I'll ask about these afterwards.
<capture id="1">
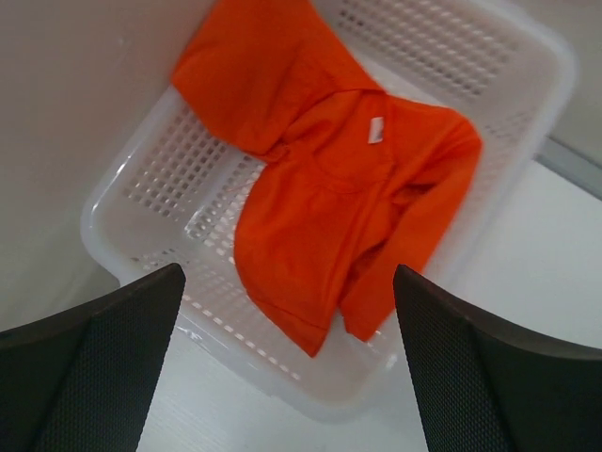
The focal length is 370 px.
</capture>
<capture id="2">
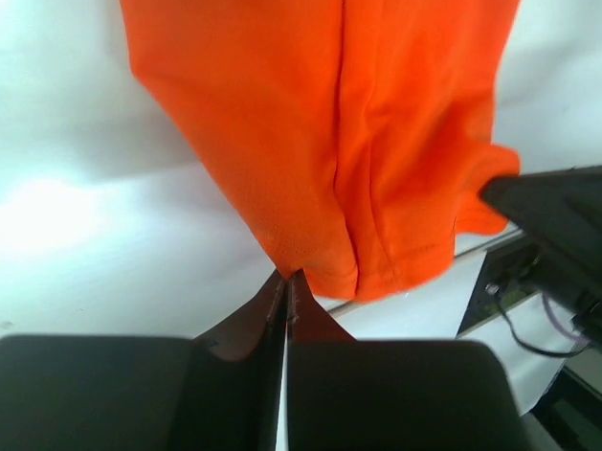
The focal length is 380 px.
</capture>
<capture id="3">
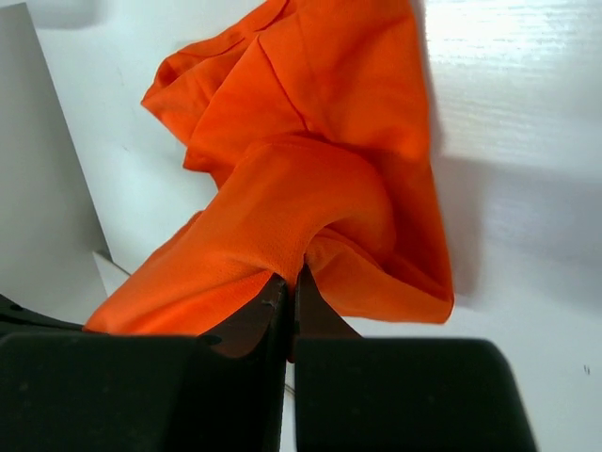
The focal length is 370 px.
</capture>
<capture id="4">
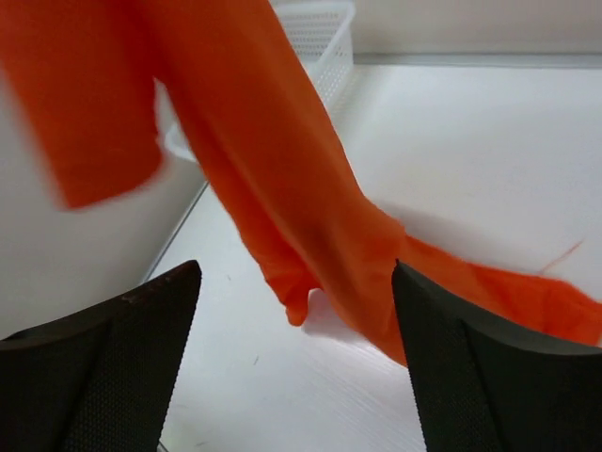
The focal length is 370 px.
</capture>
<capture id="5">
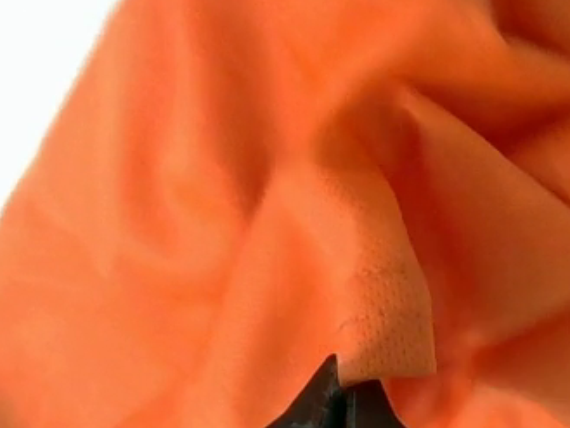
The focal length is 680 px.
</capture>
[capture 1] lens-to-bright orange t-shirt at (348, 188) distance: 13.3 inches.
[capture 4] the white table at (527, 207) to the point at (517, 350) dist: 16.9 inches.
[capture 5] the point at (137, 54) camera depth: 8.8 inches.
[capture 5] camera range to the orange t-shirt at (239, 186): 8.2 inches.
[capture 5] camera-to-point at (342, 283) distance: 5.9 inches.
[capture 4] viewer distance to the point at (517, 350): 2.5 inches.
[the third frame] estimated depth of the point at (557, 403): 8.8 inches.
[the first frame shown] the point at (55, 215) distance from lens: 10.7 inches.
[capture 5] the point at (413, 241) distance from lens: 6.7 inches.
